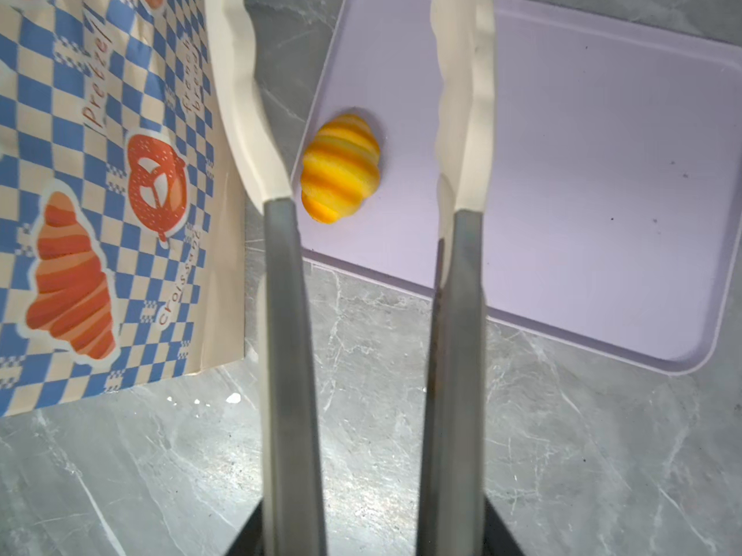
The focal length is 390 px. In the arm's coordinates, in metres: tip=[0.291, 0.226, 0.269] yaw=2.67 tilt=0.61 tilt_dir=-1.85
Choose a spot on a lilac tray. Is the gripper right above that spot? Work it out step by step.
Lilac tray: at (632, 108)
Spot straight below the gripper: (367, 494)
Error right in the image ≈ 0.204 m
Error up in the image ≈ 0.218 m
Image right, in the arm's axes = (cos(yaw), sin(yaw)) = (cos(2.67), sin(2.67)) = (-0.891, 0.454)
Image up, in the arm's axes = (-sin(yaw), cos(yaw)) = (-0.454, -0.891)
Move = error right * image right + error up * image up = 0.204 * (-0.891, 0.454) + 0.218 * (-0.454, -0.891) = (-0.281, -0.102) m
New position = tip + move = (0.291, 0.226) + (-0.281, -0.102) = (0.010, 0.124) m
Length of the move = sqrt((-0.281)^2 + (-0.102)^2) = 0.299 m
Lined up (within 0.02 m)? 0.299 >= 0.02, so no
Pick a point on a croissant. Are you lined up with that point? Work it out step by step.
Croissant: at (70, 307)
Spot straight below the gripper: (367, 494)
Error right in the image ≈ -0.134 m
Error up in the image ≈ 0.047 m
Image right, in the arm's axes = (cos(yaw), sin(yaw)) = (cos(2.67), sin(2.67)) = (-0.891, 0.454)
Image up, in the arm's axes = (-sin(yaw), cos(yaw)) = (-0.454, -0.891)
Move = error right * image right + error up * image up = -0.134 * (-0.891, 0.454) + 0.047 * (-0.454, -0.891) = (0.098, -0.103) m
New position = tip + move = (0.291, 0.226) + (0.098, -0.103) = (0.389, 0.123) m
Length of the move = sqrt(0.098^2 + (-0.103)^2) = 0.142 m
Lined up (within 0.02 m)? 0.142 >= 0.02, so no
